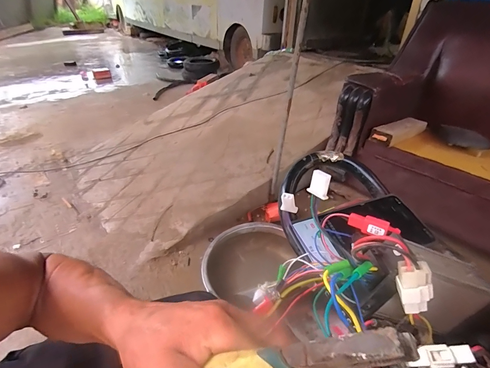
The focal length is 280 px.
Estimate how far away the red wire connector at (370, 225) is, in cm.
22.4
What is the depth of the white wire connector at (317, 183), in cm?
23.2
